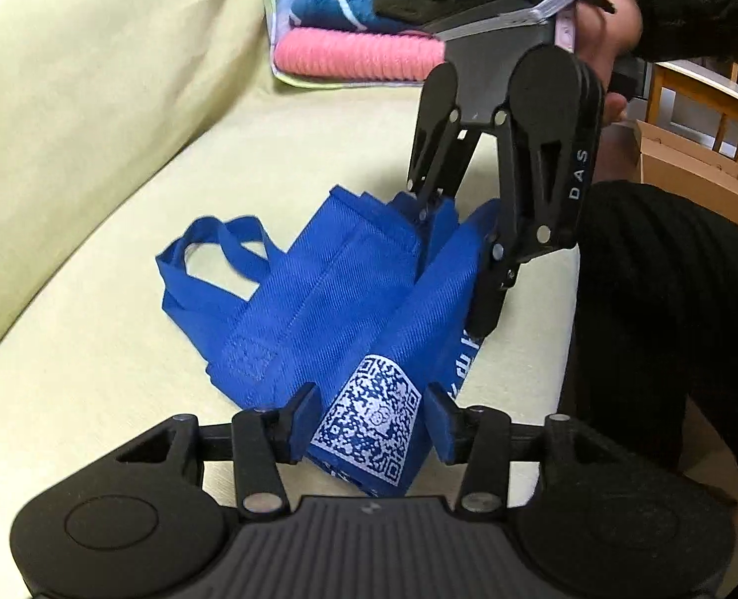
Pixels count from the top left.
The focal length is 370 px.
Query: Tell me if the point at (432,201) is farther away than the point at (90,283).
Result: no
Query: Estimate the real-world distance between the point at (157,403) and the point at (157,124). Measure in centimeters.
Result: 41.3
Query: What is the range offset of the point at (157,124) behind the point at (446,124), in centimeters?
Result: 22.7
